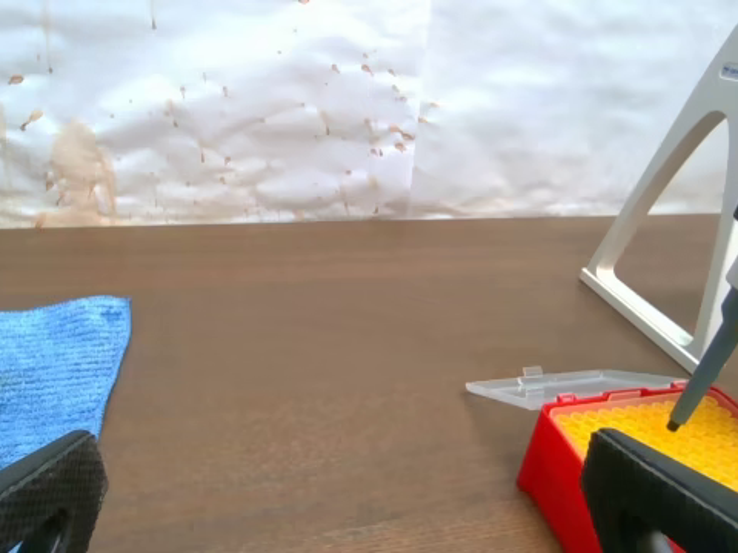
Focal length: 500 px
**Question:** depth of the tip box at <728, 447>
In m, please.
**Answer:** 0.28 m or so.

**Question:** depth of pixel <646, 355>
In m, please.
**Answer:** 0.45 m or so.

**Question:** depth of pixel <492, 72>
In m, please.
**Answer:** 0.62 m or so.

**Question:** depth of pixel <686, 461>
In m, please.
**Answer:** 0.27 m or so.

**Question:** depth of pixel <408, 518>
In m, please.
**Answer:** 0.28 m or so.

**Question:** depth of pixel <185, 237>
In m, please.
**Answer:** 0.56 m or so.

